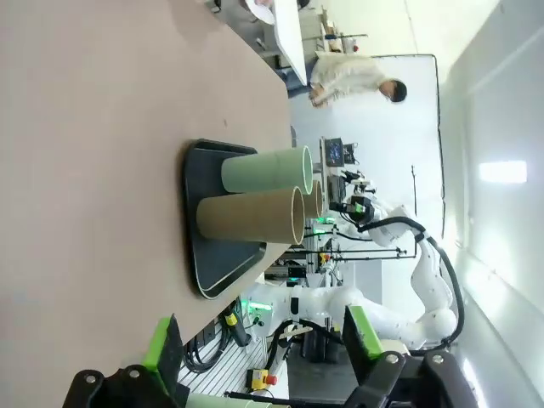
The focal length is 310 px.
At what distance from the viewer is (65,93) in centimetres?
24.0

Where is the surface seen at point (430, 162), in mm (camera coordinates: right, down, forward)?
(1916, -536, 3331)

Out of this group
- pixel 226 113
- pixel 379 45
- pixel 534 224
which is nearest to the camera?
pixel 226 113

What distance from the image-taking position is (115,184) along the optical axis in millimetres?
314

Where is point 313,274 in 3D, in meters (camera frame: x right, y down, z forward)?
(0.380, 0.601, 2.688)

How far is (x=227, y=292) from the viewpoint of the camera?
57.1cm

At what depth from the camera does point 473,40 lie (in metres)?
2.672

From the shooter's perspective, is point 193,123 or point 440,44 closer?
point 193,123

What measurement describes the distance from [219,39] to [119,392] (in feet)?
2.085

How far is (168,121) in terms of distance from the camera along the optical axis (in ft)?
1.355

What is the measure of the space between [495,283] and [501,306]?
0.955 feet

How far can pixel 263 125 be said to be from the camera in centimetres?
81.5

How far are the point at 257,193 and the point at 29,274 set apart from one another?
0.324 metres

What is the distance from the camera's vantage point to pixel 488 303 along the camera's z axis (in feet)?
9.076

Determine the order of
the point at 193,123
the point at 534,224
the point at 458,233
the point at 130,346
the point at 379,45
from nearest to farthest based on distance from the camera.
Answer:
the point at 130,346
the point at 193,123
the point at 534,224
the point at 458,233
the point at 379,45

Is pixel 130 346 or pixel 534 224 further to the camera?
pixel 534 224

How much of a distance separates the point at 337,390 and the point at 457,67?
14.620 ft

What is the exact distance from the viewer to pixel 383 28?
4081 millimetres

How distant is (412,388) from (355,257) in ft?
9.048

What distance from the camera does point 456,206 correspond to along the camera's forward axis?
12.171ft

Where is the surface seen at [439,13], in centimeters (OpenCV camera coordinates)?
(268.1, -309.2, 367.8)

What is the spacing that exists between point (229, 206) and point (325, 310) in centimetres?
65.7
